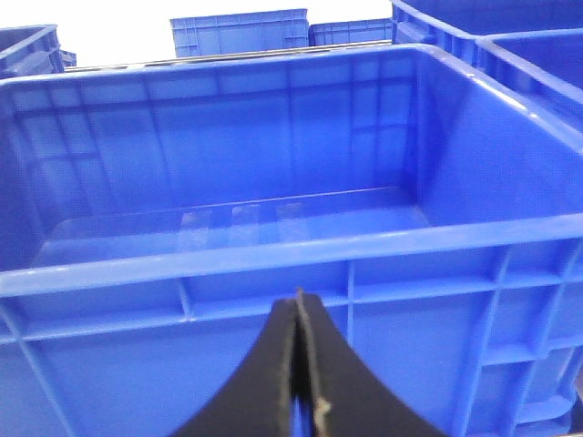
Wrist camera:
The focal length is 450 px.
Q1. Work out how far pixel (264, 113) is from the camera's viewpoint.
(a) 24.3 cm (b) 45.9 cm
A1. b

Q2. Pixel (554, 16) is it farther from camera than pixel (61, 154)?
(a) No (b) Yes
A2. b

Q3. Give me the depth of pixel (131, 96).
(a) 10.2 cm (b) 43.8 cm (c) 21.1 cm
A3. b

